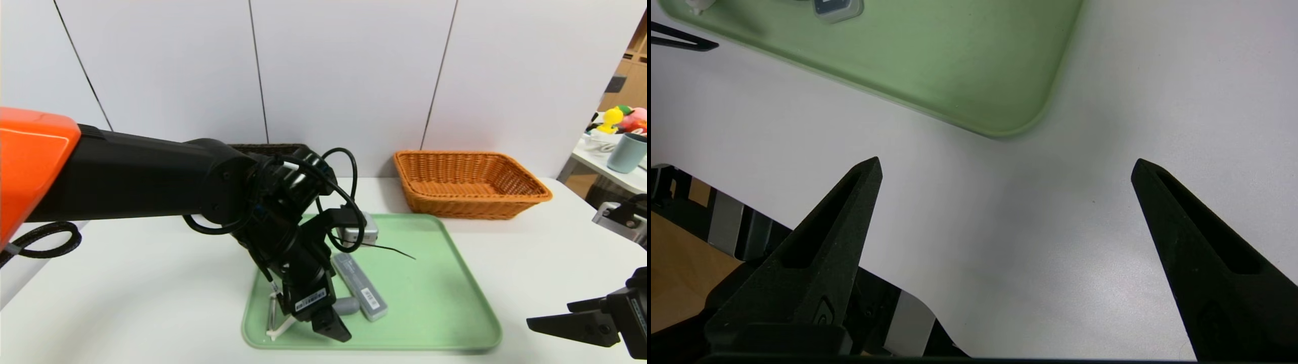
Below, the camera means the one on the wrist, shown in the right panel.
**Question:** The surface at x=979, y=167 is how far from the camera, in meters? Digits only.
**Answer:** 0.234

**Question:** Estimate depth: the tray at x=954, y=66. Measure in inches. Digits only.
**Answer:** 9.1

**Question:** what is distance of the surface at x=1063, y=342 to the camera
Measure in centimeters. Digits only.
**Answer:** 22.9

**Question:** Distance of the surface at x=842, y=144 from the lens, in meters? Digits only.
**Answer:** 0.268

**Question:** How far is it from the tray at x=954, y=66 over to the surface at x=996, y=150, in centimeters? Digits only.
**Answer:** 6.6

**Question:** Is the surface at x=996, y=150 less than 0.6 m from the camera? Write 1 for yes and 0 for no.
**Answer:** 1

